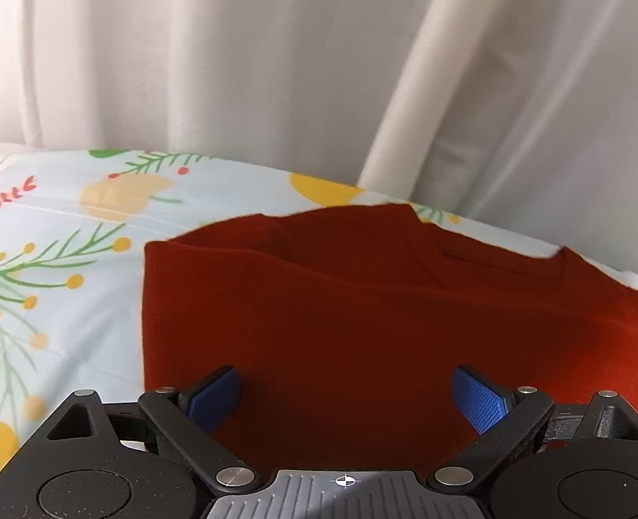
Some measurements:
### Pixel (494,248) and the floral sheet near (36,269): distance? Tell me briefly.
The Euclidean distance from pixel (494,248) to the floral sheet near (36,269) measures 33.6 cm.

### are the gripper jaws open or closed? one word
Open

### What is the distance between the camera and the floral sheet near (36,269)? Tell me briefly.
From the lens, the floral sheet near (36,269) is about 19.1 cm away.

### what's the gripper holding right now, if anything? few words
Nothing between the fingers

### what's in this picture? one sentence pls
A rust-red garment lies on a white fabric printed with leaves and yellow shapes, with a pale curtain behind it and a black gripper with blue pads in front.

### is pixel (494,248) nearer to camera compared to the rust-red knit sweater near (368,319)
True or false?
false

